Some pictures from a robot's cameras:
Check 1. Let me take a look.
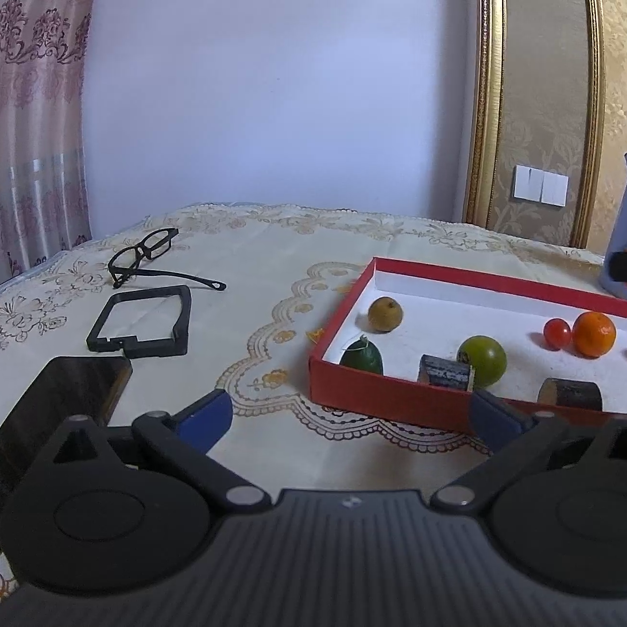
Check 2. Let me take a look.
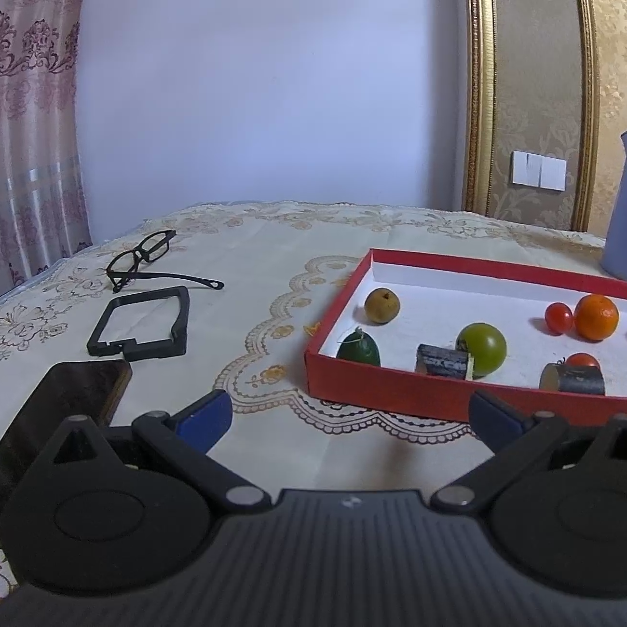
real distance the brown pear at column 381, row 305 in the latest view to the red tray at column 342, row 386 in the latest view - 10 cm
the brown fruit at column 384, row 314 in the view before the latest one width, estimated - 3 cm
